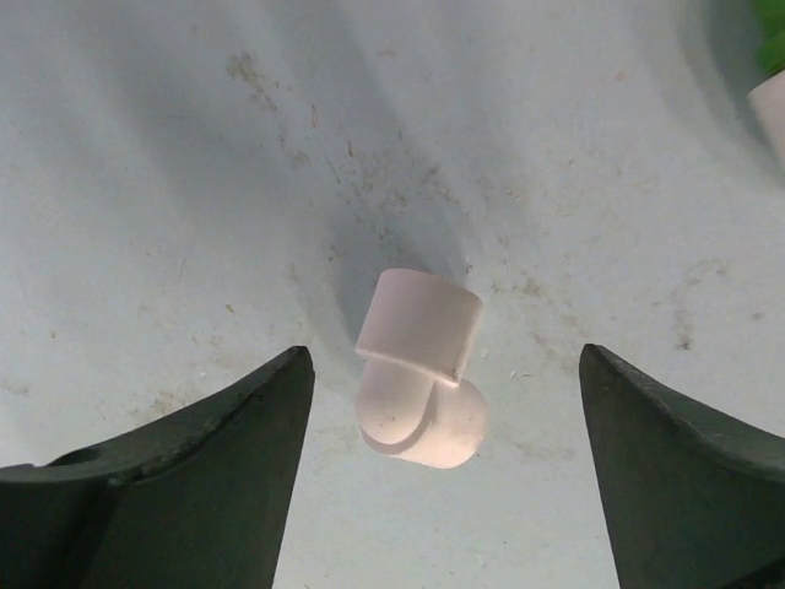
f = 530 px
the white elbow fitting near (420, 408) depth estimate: 163 mm
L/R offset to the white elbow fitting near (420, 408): left 8 mm
